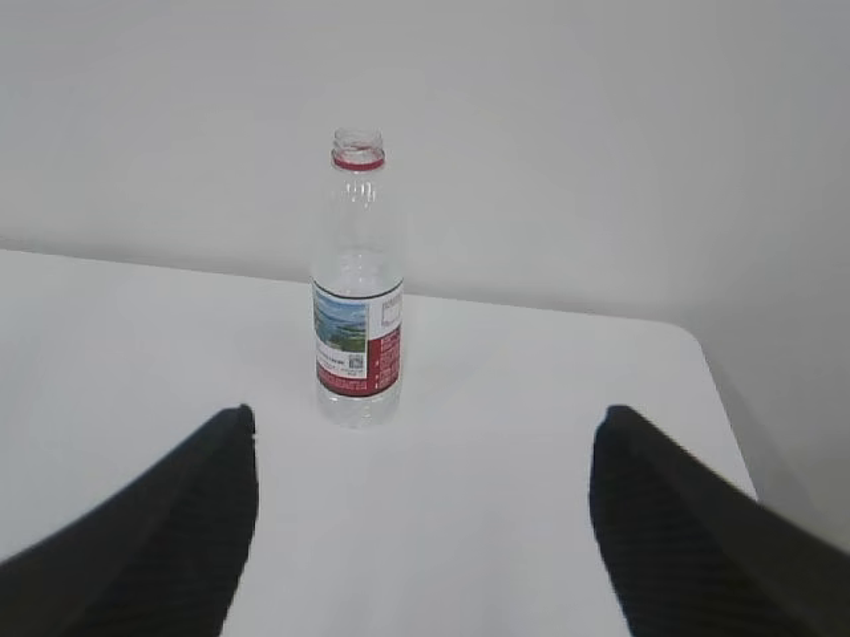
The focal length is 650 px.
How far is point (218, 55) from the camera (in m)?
0.545
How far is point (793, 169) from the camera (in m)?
0.545
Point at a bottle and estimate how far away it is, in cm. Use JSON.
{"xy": [357, 285], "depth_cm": 41.7}
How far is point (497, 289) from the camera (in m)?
0.655
